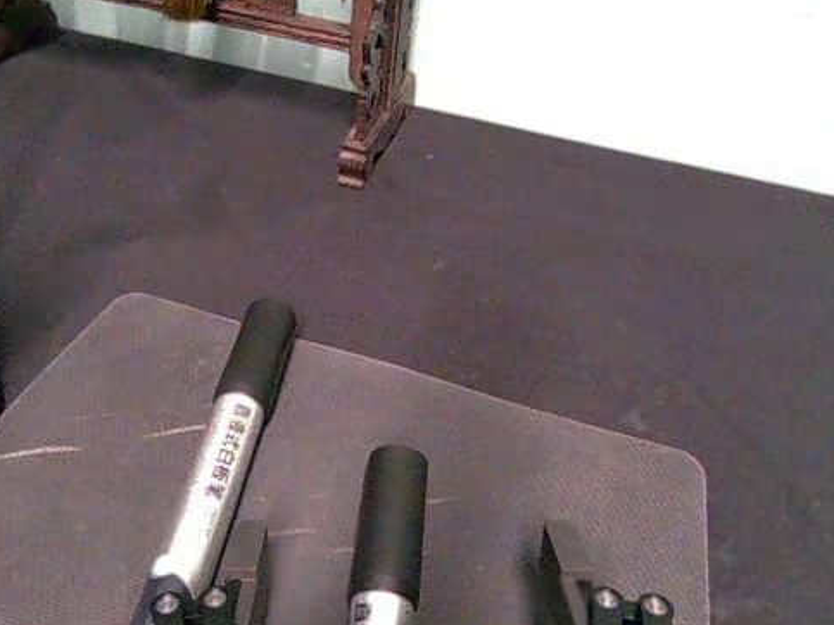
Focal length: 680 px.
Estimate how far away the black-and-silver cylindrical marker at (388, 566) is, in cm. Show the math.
Physical size ~ 1.8 cm
Edge pixels: (353, 563), (420, 569)
Size in the image = sqrt((420 - 353)**2 + (569 - 563)**2) = 67 px
Depth = focal length * physical size / size in the image = 680 * 1.8 / 67 = 18.3 cm
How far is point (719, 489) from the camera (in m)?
0.227
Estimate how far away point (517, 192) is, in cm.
35.0
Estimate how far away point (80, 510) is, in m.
0.204
